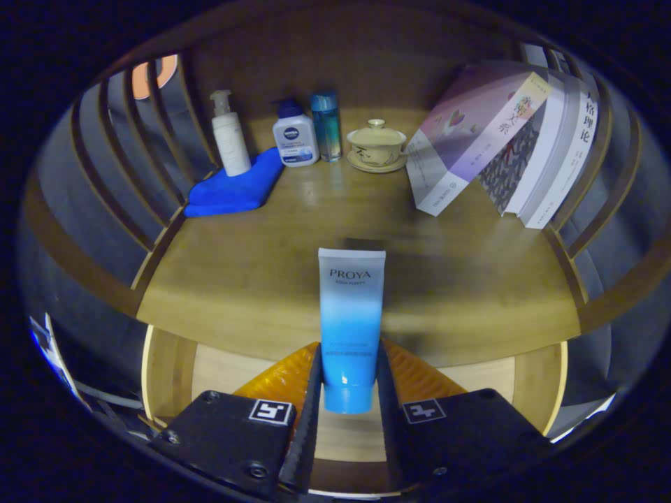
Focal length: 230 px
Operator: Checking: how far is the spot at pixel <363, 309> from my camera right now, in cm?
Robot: 12.3
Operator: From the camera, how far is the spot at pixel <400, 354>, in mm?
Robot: 116
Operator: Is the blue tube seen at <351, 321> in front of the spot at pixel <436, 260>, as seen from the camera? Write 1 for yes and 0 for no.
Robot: 1
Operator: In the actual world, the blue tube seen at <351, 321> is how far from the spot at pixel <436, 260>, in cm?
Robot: 15.6
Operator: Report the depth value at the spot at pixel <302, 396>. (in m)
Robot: 0.076
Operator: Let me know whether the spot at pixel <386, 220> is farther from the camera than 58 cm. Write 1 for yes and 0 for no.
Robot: 0
